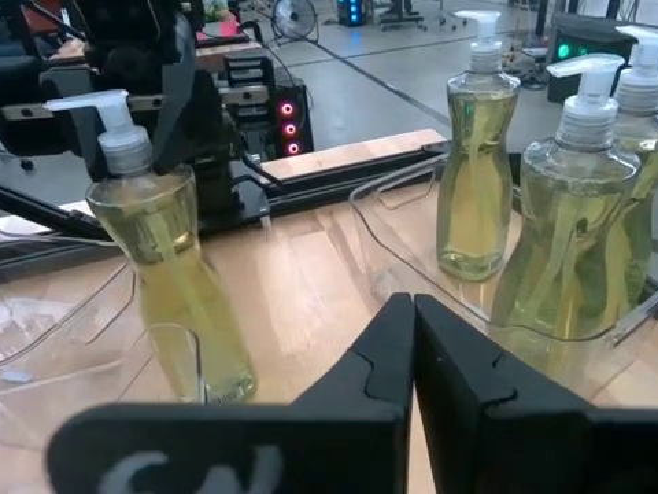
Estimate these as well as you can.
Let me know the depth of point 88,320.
48.3 cm

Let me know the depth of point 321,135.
327.7 cm

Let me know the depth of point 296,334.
43.0 cm

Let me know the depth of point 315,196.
62.3 cm

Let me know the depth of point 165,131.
29.2 cm

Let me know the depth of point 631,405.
32.3 cm

